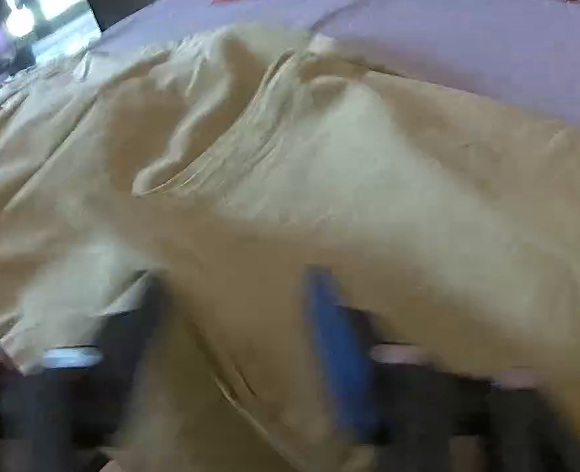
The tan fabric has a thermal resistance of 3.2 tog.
The spot at pixel (x=202, y=245) — depth, in inches? Tell me briefly.
About 6.4 inches from the camera.
What's the distance from my viewpoint to the spot at pixel (x=292, y=266), in inches? Tell me briefly.
Around 5.8 inches.
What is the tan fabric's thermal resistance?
3.2 tog
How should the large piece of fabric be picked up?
Pinch a raised fold or an edge and lift gently so it doesn't snag.
Quick one: depth of the spot at pixel (x=245, y=242), in inches? Answer in a sentence.
That's 6.3 inches.
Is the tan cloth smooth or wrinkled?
The tan cloth is wrinkled, with several creases and folds.
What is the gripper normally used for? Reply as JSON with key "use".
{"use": "grasping and holding objects"}
